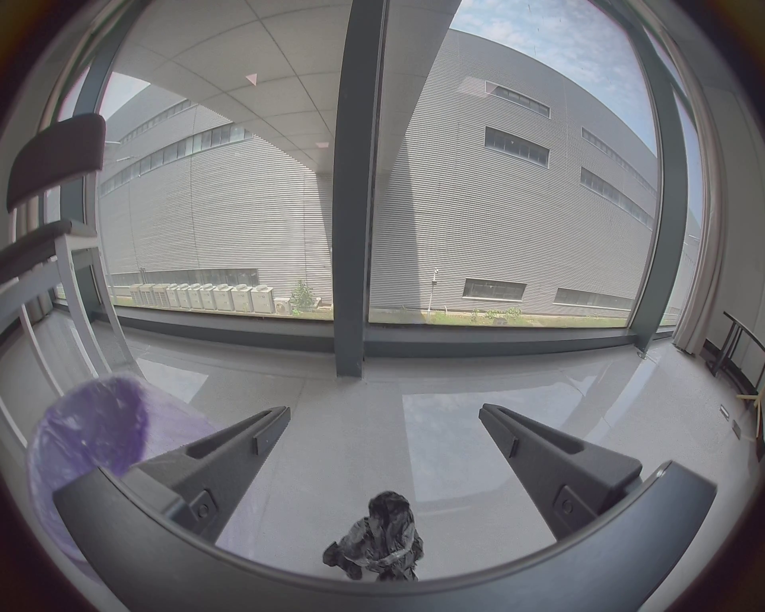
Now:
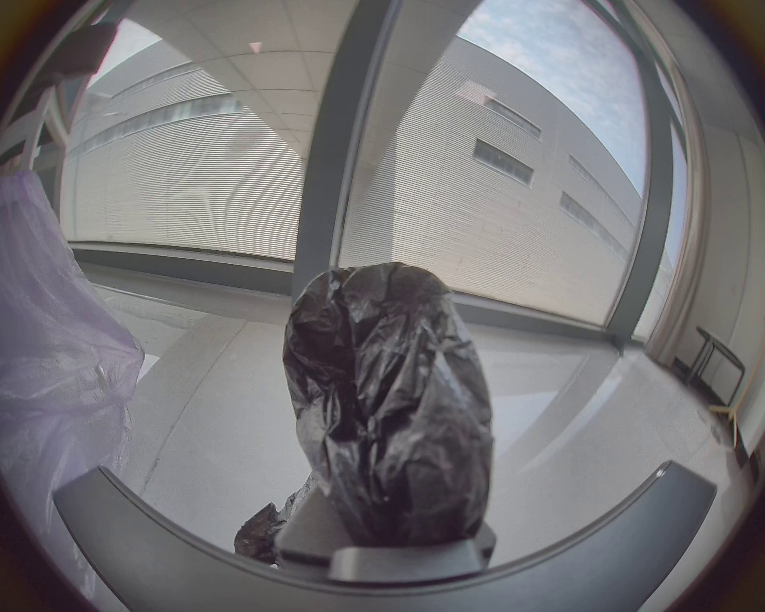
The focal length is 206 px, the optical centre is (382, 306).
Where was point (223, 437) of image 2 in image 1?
[313, 475]
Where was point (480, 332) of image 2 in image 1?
[498, 364]
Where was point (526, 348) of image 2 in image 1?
[541, 372]
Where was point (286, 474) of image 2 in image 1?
[355, 493]
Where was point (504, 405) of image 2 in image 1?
hidden
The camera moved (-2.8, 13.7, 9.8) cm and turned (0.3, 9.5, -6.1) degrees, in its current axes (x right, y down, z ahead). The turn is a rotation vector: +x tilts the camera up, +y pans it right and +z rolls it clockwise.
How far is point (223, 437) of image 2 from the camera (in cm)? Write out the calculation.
Same point in image 1: (313, 475)
Lens distortion: too large to triangulate
Estimated depth ≈ 15.5 cm
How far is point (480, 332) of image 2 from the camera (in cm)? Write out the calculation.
Same point in image 1: (498, 364)
Lens distortion: too large to triangulate
Estimated depth ≈ 51.8 cm
